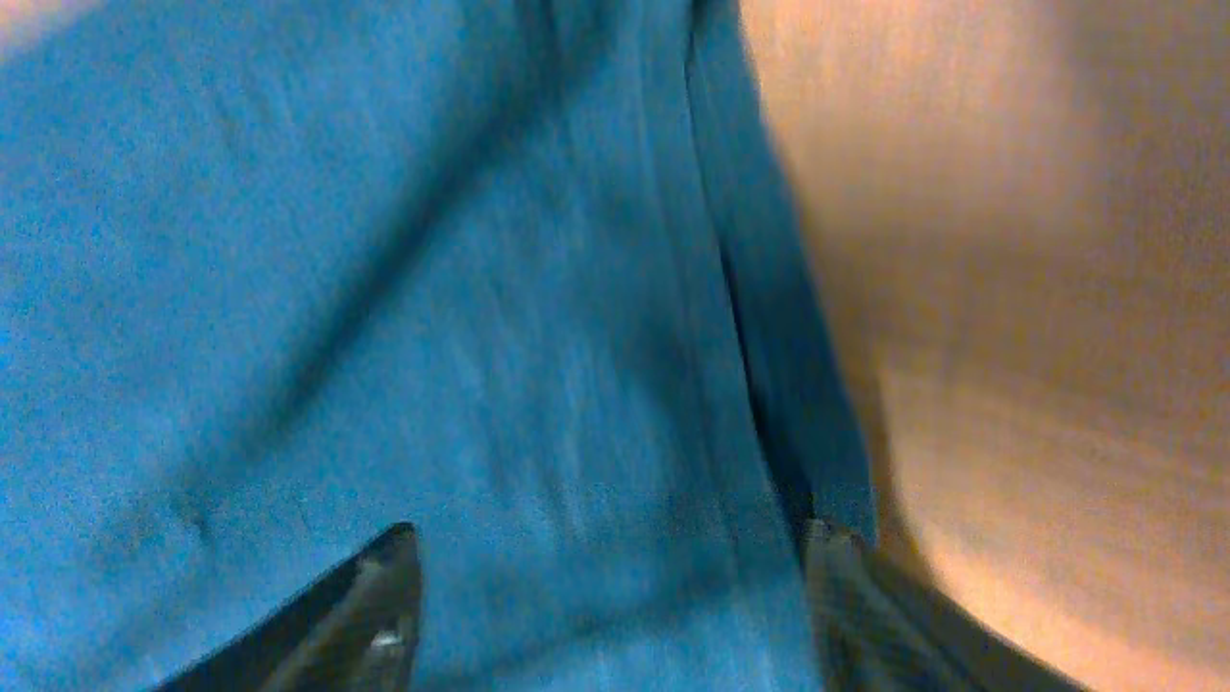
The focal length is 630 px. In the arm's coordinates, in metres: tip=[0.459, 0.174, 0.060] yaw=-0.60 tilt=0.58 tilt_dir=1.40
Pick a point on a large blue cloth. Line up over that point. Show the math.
Large blue cloth: pixel (408, 295)
Where the gripper would land: (680, 503)
Error right in the image ≈ -0.081 m
Error up in the image ≈ 0.058 m
Image right, in the arm's axes = (cos(yaw), sin(yaw)) = (cos(-0.60), sin(-0.60)) = (0.825, -0.565)
Image up, in the arm's axes = (-sin(yaw), cos(yaw)) = (0.565, 0.825)
Move = error right × image right + error up × image up = -0.081 × (0.825, -0.565) + 0.058 × (0.565, 0.825) = (-0.034, 0.094) m
New position = tip + move = (0.459, 0.174) + (-0.034, 0.094) = (0.425, 0.268) m
Length of the move = √((-0.034)² + 0.094²) = 0.100 m
Already lined up (within 0.02 m)? 0.100 ≥ 0.02, so no
